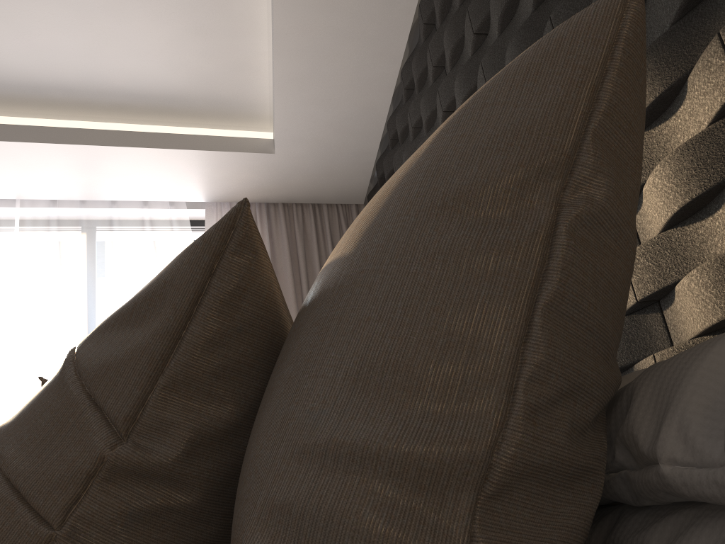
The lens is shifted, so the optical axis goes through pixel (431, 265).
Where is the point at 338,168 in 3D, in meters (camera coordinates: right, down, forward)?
(-0.52, -0.54, 3.50)

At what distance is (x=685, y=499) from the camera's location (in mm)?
445

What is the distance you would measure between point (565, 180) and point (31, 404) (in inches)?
22.0

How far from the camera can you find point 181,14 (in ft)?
8.20

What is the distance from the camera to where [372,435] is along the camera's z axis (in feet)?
1.34

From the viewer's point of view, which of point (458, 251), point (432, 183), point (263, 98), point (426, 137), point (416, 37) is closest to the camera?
point (458, 251)

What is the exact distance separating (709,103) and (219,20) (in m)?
2.19

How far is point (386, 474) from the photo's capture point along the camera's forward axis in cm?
40

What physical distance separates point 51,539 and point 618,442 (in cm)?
48

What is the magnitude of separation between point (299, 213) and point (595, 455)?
3482 millimetres

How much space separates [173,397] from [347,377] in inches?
8.7

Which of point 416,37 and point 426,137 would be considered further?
point 416,37

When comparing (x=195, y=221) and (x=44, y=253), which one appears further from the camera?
(x=195, y=221)

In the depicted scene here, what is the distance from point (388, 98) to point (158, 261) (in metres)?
1.55

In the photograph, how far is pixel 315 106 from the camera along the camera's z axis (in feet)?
9.59

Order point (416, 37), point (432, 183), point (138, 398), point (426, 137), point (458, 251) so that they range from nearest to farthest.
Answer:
point (458, 251)
point (432, 183)
point (138, 398)
point (426, 137)
point (416, 37)

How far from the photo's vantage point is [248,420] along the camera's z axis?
0.60m

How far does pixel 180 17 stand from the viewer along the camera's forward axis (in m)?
2.51

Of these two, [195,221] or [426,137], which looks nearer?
[426,137]

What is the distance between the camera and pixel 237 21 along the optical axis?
2590 mm

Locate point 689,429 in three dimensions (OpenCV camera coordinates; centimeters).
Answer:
(17, 11, 41)

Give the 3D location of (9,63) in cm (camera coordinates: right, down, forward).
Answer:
(-174, -84, 258)

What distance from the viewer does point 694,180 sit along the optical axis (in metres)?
1.02
